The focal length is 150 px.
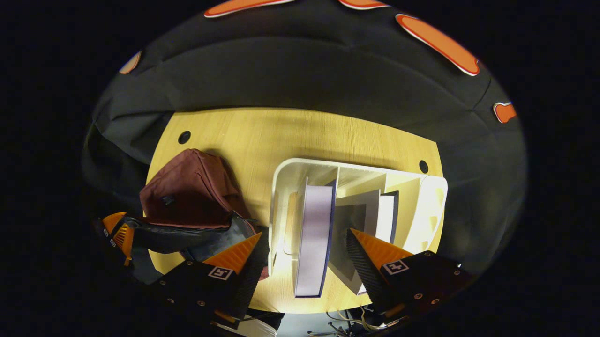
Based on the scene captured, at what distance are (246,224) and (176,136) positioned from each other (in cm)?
42.9

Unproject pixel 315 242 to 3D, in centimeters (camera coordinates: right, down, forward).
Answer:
(1.4, 7.7, 13.2)

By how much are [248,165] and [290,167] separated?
0.661 ft

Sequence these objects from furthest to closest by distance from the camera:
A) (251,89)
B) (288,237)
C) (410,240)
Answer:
(288,237) > (251,89) > (410,240)

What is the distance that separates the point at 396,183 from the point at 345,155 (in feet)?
0.588

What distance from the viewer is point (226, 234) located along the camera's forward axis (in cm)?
28.8

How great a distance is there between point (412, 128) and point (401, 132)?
0.212 ft

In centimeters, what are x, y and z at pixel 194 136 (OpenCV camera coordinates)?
(-34.2, -13.2, 38.3)

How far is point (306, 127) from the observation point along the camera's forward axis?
421mm

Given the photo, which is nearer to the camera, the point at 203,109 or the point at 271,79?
the point at 271,79

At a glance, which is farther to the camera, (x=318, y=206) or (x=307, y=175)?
(x=307, y=175)

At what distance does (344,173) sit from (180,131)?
538 mm

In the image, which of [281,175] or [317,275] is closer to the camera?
[317,275]

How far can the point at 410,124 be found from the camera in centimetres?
36.3

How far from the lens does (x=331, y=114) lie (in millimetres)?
439

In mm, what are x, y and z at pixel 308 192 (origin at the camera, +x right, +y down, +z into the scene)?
(8, 22, 147)

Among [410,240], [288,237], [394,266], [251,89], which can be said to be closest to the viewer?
[394,266]

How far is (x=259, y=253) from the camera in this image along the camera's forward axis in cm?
11.3

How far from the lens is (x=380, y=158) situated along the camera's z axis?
0.417 meters

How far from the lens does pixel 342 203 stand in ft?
0.801

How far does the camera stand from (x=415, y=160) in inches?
16.91

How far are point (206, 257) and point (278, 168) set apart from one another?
0.343m

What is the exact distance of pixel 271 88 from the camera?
271 millimetres
